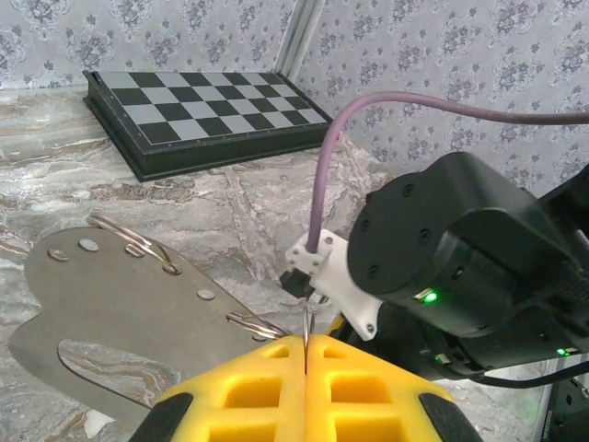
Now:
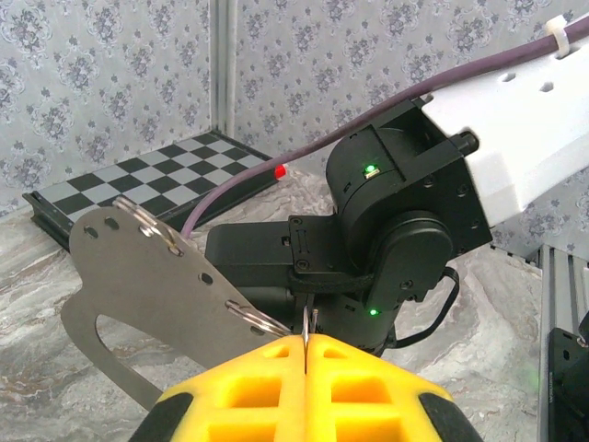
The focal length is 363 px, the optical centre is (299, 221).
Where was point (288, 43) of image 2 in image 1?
[384, 8]
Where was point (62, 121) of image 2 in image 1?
[139, 9]
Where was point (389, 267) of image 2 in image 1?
moved
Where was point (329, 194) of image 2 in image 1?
[376, 174]
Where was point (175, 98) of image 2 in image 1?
[251, 27]
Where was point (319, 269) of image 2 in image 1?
moved
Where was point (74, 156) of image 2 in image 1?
[138, 50]
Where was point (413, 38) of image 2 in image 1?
[518, 42]
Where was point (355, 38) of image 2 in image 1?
[457, 23]
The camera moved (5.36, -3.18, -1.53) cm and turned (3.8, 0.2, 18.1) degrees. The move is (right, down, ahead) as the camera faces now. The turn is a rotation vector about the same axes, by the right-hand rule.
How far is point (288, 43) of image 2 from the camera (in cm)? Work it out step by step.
Match in image 1: (384, 8)
Lens distortion: small
Corrected for the turn = (384, 8) rotated by (-3.8, -0.2, -18.1) degrees = (316, 24)
Shift in x = 316 - 288 = 28 px
Pixels from centre = 316 - 299 = 17 px
Depth = (focal length * move right - pixels from centre * move ahead) / shift = (363 * 5.36 - 17 * (-1.53)) / 28 = (1945.68 - (-26.01)) / 28 = 1971.69 / 28 = 70.4 cm
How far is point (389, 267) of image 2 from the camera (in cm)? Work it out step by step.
Match in image 1: it moved, so can't triangulate
Depth by eye: about 17.5 cm
